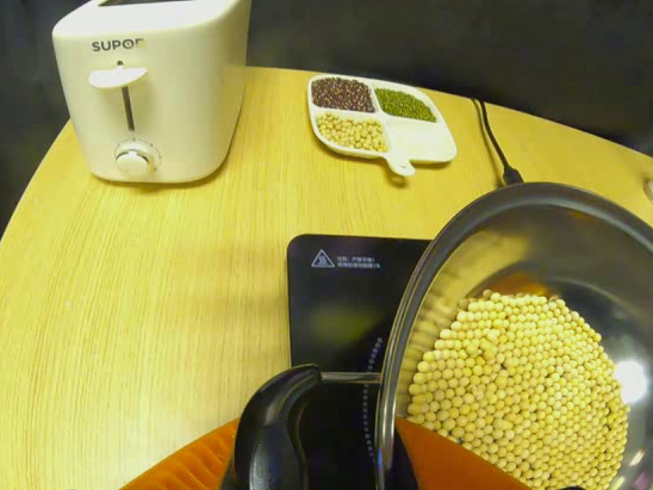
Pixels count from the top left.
### Guess how far the round wooden table at (118, 296) is from the lens. I need it in inches. Round it. Number only.
9

### How much distance lies between the steel pot at (546, 235) and the white toaster at (159, 75), point to point, in inches? Round it. Number only.
10

### Are the camera and the white toaster at (159, 75) separated by more than 16 inches? Return a boolean.
false

